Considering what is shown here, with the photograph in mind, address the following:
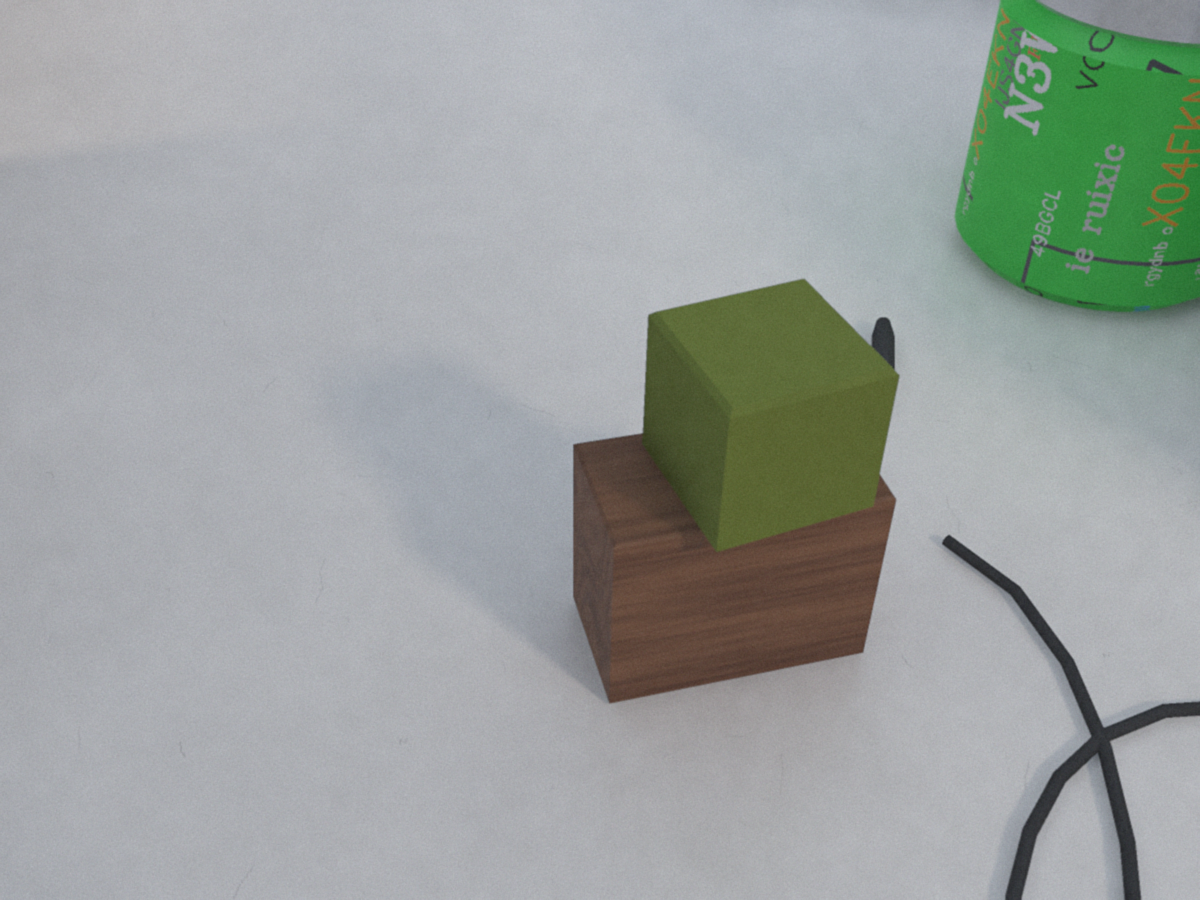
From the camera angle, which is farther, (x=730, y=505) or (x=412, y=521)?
(x=412, y=521)

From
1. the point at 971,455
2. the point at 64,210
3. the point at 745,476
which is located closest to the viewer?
the point at 745,476

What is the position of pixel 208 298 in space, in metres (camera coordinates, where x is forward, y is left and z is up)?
(0.384, 0.116, 0.045)

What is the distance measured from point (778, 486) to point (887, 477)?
0.334 feet

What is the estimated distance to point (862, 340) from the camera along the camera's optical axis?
23.3cm

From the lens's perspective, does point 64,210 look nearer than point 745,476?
No

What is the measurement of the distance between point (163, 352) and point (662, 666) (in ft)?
0.60

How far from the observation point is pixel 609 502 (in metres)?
0.25

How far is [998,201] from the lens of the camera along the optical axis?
1.253ft

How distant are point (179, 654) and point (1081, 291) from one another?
267mm

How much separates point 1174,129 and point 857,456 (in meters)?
0.17

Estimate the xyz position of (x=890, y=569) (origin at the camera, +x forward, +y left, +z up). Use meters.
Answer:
(0.301, -0.068, -0.028)

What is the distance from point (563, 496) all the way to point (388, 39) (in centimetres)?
29.1

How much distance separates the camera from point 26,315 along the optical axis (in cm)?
37.6

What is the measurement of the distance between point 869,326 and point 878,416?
0.498 ft

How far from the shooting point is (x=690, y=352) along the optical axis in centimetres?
23.0

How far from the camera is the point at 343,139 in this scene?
464mm

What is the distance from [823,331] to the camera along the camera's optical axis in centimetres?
23.5

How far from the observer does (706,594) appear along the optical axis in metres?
0.26

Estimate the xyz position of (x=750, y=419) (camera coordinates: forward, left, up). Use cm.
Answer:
(21.9, -2.6, 0.5)

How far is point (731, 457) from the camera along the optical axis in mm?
223

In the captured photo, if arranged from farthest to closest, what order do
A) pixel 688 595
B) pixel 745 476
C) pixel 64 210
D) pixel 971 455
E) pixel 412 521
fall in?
pixel 64 210 → pixel 971 455 → pixel 412 521 → pixel 688 595 → pixel 745 476

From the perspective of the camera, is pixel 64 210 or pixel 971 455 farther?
pixel 64 210
